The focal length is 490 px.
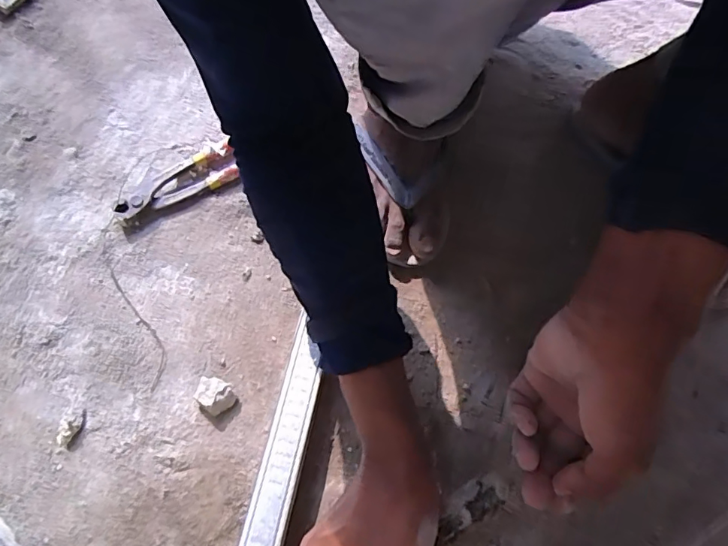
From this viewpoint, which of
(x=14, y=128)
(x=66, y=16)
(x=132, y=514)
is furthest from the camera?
(x=66, y=16)

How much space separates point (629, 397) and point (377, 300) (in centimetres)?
15.7

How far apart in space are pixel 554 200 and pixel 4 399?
576mm

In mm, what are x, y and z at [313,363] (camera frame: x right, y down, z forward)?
(-46, 77, 431)

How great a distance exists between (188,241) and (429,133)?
0.26 metres

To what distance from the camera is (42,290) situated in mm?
450

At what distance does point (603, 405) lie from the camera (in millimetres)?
326

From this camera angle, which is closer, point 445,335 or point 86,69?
point 445,335

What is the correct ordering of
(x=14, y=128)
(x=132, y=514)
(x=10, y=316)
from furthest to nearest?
1. (x=14, y=128)
2. (x=10, y=316)
3. (x=132, y=514)

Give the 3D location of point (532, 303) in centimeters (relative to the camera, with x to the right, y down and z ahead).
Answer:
(15.7, 2.6, 50.4)

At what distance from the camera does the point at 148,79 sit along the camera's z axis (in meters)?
0.56

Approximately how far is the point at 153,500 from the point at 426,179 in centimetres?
37.7

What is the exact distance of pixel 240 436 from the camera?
16.74 inches

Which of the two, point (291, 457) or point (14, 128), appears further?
point (14, 128)

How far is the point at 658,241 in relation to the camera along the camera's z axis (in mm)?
307

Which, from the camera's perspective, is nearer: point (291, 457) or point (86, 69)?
point (291, 457)

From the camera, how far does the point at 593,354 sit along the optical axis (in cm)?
32.3

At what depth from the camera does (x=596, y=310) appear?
1.060 feet

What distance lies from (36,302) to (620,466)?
1.617 feet

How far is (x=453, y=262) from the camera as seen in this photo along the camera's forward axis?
51.3 centimetres

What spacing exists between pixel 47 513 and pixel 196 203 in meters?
0.30

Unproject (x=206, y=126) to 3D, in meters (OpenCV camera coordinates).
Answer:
(-0.185, -0.173, 0.541)

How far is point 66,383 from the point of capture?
422 millimetres
